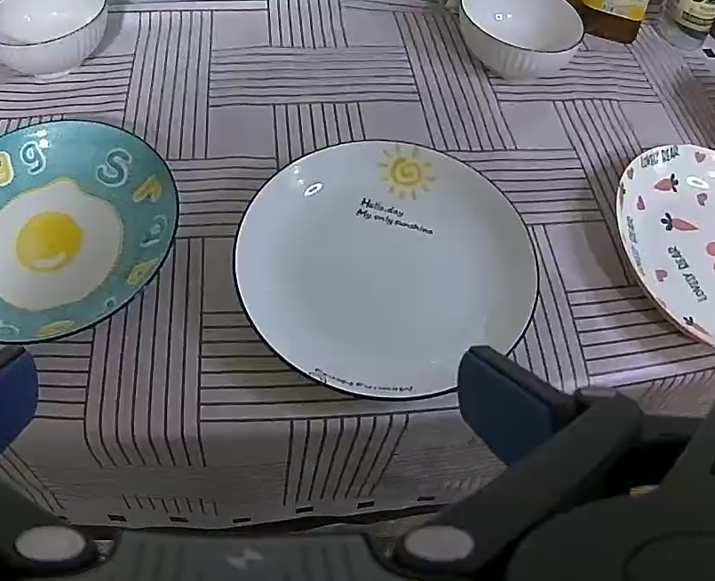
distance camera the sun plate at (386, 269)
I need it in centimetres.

It's about 47.1 cm away.

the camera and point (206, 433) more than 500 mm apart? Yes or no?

no

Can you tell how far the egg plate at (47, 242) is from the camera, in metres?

Approximately 0.455 m.

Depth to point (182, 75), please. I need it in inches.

Close to 22.3 in.

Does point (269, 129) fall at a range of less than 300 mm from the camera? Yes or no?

no

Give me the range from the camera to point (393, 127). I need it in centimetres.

55.4 cm.

